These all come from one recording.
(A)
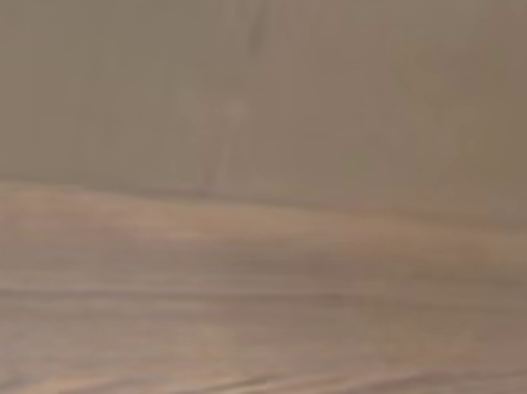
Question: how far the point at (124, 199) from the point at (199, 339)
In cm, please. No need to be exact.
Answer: I'd say 19 cm.

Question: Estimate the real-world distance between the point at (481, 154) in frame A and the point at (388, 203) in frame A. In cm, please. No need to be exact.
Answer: approx 12 cm

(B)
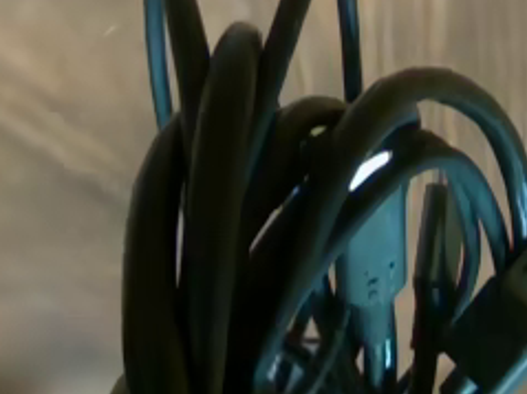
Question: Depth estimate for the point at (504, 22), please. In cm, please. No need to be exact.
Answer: Maybe 34 cm.

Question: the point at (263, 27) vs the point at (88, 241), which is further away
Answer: The farther one is the point at (88, 241).

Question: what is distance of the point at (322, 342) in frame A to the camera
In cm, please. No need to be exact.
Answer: The point at (322, 342) in frame A sits about 61 cm away.

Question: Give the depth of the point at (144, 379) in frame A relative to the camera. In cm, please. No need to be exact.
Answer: Estimated at 50 cm.

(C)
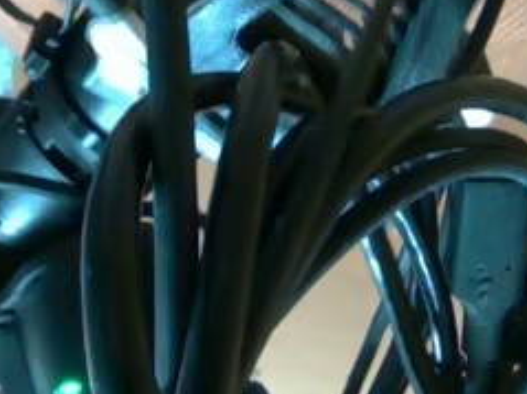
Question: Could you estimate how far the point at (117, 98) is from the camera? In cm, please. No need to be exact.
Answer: Depth: 19 cm.

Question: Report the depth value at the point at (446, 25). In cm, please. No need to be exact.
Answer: About 14 cm from the camera.

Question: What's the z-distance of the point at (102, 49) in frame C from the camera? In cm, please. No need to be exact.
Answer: Approximately 18 cm.

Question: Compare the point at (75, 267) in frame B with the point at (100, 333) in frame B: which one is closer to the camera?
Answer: The closer one is the point at (75, 267) in frame B.

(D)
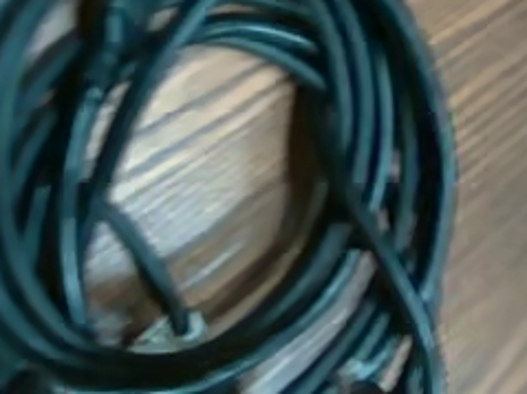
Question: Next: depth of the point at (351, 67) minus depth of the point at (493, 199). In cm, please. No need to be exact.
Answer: Around -5 cm, I think.

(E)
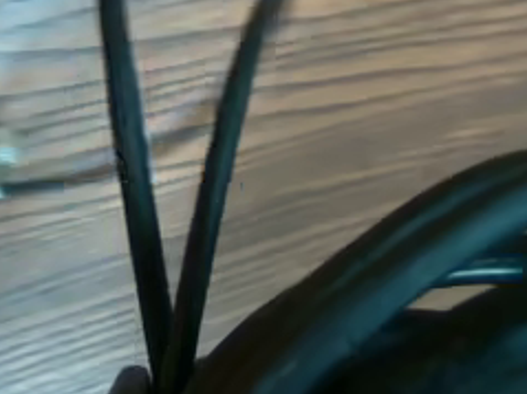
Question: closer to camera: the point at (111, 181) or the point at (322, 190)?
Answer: Going with the point at (111, 181).

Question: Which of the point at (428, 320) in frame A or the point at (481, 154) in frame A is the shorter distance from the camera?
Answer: the point at (428, 320) in frame A

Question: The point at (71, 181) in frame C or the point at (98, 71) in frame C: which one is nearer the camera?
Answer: It looks like the point at (98, 71) in frame C is nearer.

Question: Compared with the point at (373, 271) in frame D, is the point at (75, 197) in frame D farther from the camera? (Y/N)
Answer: N

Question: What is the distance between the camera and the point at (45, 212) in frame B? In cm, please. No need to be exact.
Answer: I'd say 33 cm.

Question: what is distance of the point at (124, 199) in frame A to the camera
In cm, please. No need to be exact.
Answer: Estimated at 69 cm.

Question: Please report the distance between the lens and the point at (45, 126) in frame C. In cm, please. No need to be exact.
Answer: Roughly 21 cm.

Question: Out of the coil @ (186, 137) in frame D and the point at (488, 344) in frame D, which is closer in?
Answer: The coil @ (186, 137) in frame D is nearer the lens.

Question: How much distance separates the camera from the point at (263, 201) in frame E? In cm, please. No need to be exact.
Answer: I'd say 25 cm.

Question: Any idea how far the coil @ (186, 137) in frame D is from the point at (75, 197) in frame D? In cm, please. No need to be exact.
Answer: Looks like 3 cm.

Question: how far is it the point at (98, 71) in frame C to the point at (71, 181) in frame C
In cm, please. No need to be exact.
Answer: Looks like 4 cm.

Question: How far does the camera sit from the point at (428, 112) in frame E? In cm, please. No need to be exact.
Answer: It's 28 cm away.

